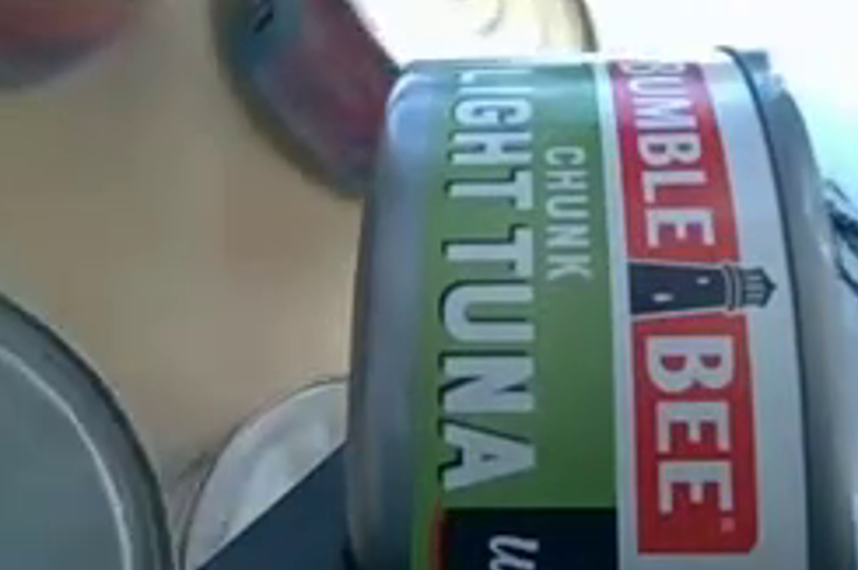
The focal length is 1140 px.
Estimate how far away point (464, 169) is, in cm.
8.5
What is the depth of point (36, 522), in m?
0.184
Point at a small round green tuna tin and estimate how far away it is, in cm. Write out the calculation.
Position in the image: (600, 477)
Edge pixels: (348, 484), (810, 484)
Size in pixels = 810 - 348 = 462 px
True size ≈ 3.1 cm
Distance from the camera = focal length × true size / size in pixels = 1140 × 3.1 / 462 = 7.6 cm
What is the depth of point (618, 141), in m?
0.085
